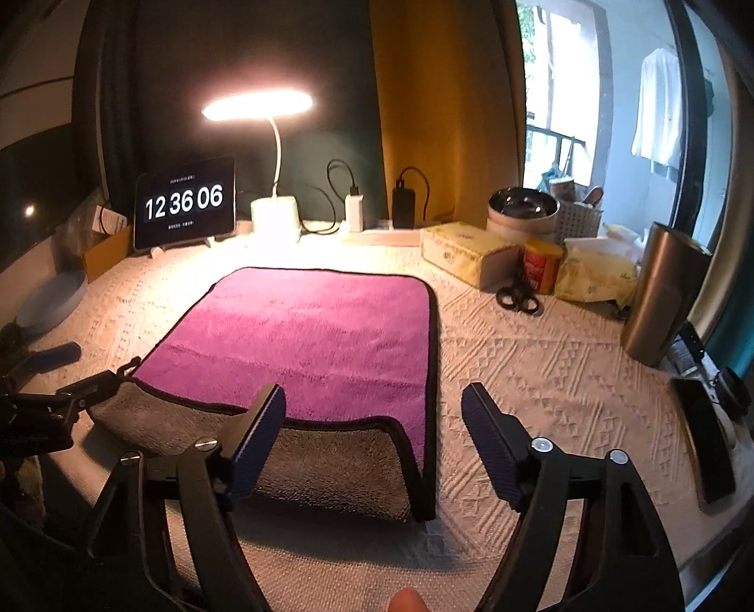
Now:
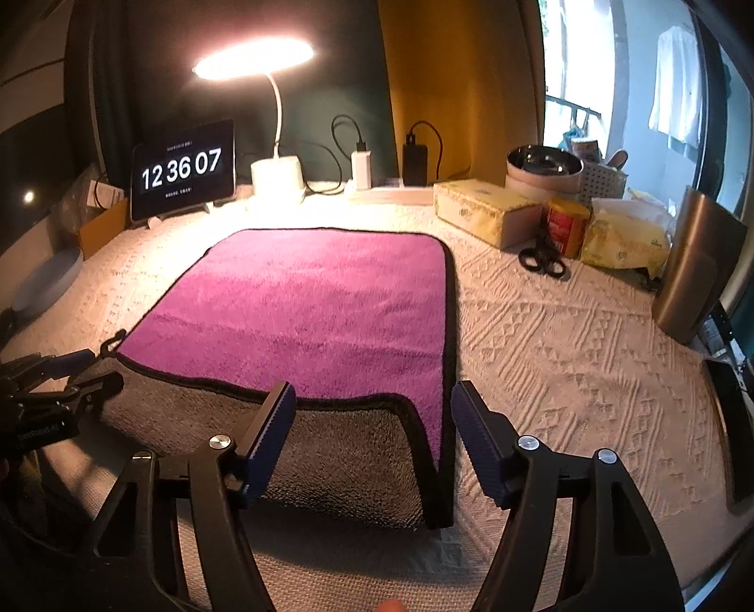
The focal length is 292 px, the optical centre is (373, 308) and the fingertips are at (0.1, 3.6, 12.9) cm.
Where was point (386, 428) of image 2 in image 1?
[380, 444]
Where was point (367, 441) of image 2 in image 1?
[364, 454]
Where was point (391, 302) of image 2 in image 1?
[381, 340]
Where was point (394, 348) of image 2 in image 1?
[384, 379]
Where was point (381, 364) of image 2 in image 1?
[374, 393]
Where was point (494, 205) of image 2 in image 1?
[474, 249]
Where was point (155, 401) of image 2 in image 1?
[177, 422]
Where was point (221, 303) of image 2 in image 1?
[230, 338]
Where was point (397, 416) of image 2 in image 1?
[388, 434]
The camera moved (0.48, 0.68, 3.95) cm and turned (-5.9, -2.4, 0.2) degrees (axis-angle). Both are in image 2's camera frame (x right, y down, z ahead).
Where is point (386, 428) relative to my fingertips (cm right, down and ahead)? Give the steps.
In image 1: (380, 444)
Lens distortion: too large to triangulate
Depth by eye ~ 13.8 cm
Right of the camera ~ 0.7 cm
Down from the camera ~ 6.1 cm
Offset = (right, down, depth) - fingertips = (0.7, 6.1, 13.8) - (0.1, 3.6, 12.9) = (0.6, 2.5, 0.9) cm
Between the fingers? no
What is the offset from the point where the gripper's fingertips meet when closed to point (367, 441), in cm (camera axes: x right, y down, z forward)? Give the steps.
In image 1: (364, 454)
Lens distortion: too large to triangulate
Depth by eye ~ 13.5 cm
Right of the camera ~ -0.3 cm
Down from the camera ~ 6.7 cm
Offset = (right, down, depth) - fingertips = (-0.3, 6.7, 13.5) - (0.1, 3.6, 12.9) = (-0.4, 3.1, 0.6) cm
Between the fingers? no
